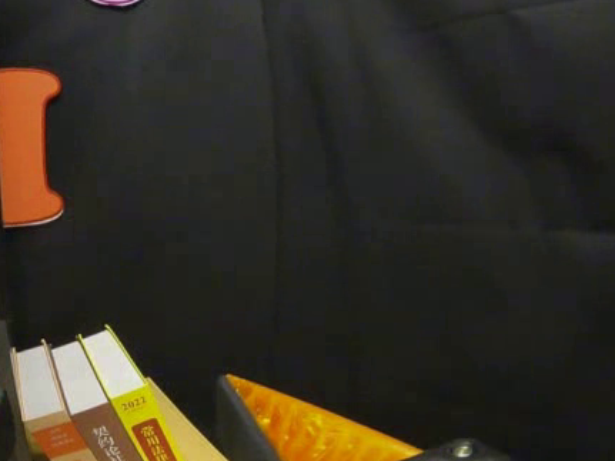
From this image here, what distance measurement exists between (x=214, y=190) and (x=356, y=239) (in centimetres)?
32.6

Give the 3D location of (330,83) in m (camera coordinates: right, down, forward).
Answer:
(0.066, -0.346, 0.954)

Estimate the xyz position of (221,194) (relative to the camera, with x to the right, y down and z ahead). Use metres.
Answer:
(-0.186, -0.088, 0.984)

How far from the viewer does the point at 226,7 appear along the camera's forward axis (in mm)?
941

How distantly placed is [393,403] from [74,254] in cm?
76.3

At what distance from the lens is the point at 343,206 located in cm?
97.9

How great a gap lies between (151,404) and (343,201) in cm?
64.9

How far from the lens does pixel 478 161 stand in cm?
78.9

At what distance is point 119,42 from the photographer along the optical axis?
0.80 meters

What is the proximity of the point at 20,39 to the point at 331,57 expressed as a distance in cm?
65.2

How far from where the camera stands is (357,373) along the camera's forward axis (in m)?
0.99

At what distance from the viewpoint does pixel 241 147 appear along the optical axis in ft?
3.28

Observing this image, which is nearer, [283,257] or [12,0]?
[12,0]

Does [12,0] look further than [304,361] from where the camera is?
No

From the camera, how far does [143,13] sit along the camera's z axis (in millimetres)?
826

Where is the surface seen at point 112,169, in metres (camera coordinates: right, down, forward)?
(-0.380, -0.136, 0.831)

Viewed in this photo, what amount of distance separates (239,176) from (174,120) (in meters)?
0.20

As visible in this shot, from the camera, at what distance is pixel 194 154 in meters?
0.94

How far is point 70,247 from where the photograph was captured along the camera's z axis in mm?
802

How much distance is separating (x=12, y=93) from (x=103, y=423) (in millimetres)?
679

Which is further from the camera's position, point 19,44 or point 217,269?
point 217,269
